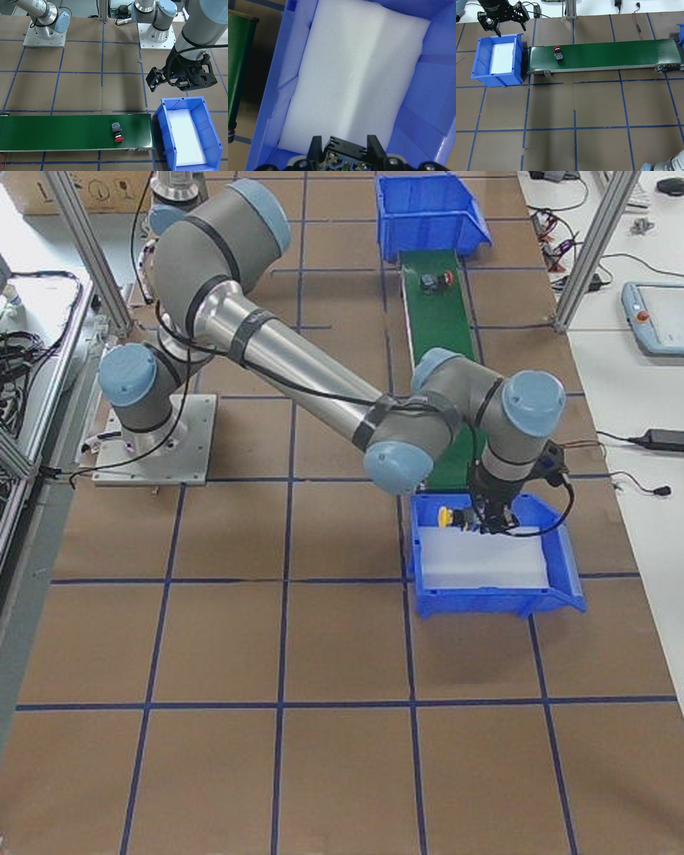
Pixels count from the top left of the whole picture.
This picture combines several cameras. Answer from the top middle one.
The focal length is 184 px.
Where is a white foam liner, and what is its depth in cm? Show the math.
Pixel: (361, 75)
Edge pixels: (300, 67), (403, 98)
Size in pixels = sqrt((403 - 300)**2 + (98 - 67)**2) = 108 px
Physical size ~ 17.0 cm
Depth = focal length * physical size / size in pixels = 184 * 17.0 / 108 = 29.0 cm
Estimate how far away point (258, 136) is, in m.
0.18
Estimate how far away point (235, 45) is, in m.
0.24
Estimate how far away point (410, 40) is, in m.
0.28
